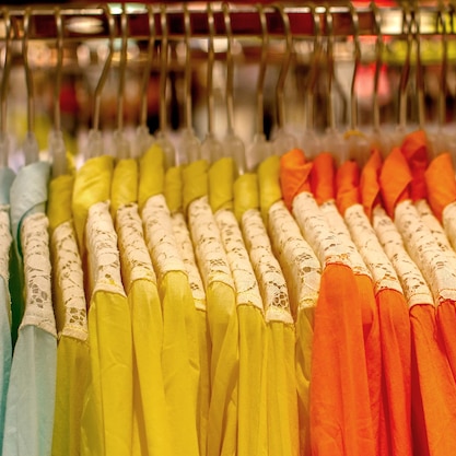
Q1. Please report the distance between the lens and the spot at <240, 213>. No need to be exact.
A1. The camera is 108 cm from the spot at <240, 213>.

Q2. Please report the distance between the lens and the hanger hook at <313, 70>. No need to be exact.
A2. The camera is 115 cm from the hanger hook at <313, 70>.

Q3. Please report the distance between the lens and the spot at <165, 325>. No need to be exact.
A3. The camera is 95 cm from the spot at <165, 325>.

Q4. Please report the distance between the lens and the spot at <130, 187>. No need to be exact.
A4. The camera is 107 cm from the spot at <130, 187>.

Q5. Please report the distance between the lens and the spot at <106, 365>. No need to be exact.
A5. The camera is 93 cm from the spot at <106, 365>.

Q6. What's the straight distance from the spot at <130, 187> over to the spot at <240, 213>? No need to be exact.
A6. About 10 cm, straight-line.

Q7. How distant is the hanger hook at <313, 70> from the spot at <106, 365>? No need to be exact.
A7. Roughly 37 cm.

